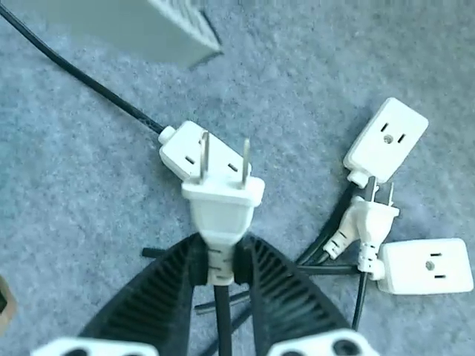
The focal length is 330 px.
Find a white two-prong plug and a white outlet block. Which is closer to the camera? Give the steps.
White two-prong plug: at (223, 199), depth ≈ 10.6 cm
White outlet block: at (419, 266), depth ≈ 18.6 cm
Comparison: 10.6 < 18.6
Closer: white two-prong plug
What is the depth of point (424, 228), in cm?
21.3
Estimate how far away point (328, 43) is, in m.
0.240
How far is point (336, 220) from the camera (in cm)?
20.5
